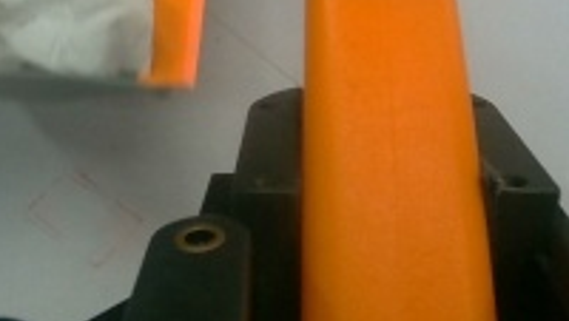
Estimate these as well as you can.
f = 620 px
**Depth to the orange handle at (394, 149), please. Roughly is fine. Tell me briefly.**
About 3 inches.

